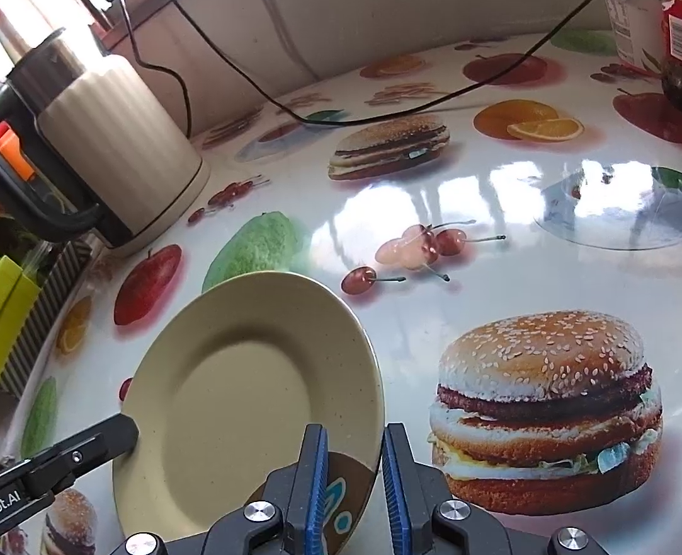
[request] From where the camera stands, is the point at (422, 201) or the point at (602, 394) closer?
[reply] The point at (602, 394).
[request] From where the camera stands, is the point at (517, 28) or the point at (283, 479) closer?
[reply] The point at (283, 479).
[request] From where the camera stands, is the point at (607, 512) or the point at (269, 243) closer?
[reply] The point at (607, 512).
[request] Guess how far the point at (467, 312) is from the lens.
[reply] 6.6in.
